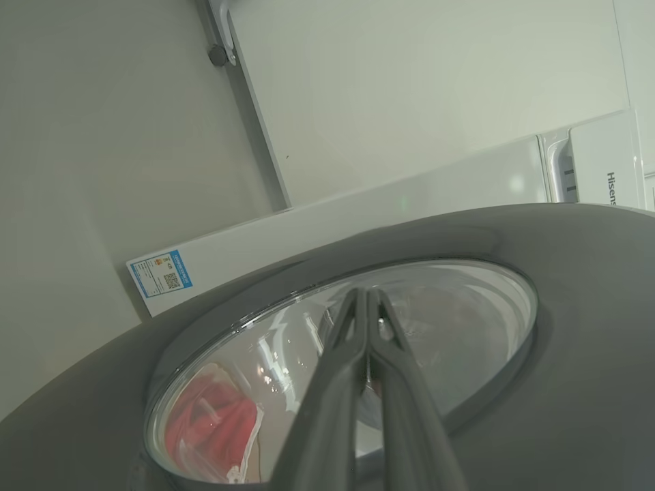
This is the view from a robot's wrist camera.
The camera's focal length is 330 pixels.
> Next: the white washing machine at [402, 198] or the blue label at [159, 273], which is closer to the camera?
white washing machine
